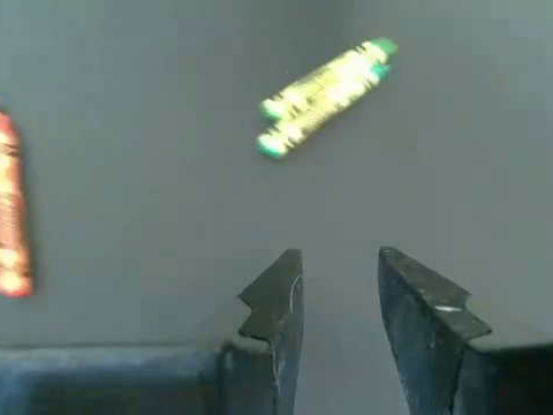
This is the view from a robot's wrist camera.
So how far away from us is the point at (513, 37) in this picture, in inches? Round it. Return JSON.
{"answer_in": 9}

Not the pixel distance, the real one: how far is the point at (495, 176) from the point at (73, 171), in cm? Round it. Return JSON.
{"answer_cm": 23}

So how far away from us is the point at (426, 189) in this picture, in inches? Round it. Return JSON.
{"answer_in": 8}

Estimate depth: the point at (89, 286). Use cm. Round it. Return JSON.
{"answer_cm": 18}

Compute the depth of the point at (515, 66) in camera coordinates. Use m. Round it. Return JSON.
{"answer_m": 0.23}

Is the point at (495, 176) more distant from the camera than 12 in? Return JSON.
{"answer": false}

